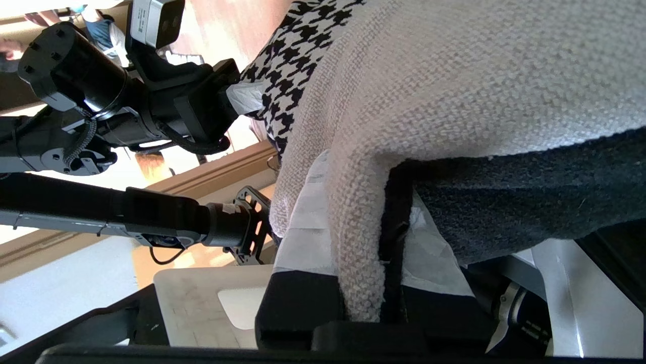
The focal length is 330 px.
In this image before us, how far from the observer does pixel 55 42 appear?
27.3 cm

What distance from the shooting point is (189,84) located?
0.301m

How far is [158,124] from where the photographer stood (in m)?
0.319

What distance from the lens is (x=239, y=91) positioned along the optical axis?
0.960 feet

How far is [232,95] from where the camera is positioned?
0.300 metres

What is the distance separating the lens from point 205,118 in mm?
307
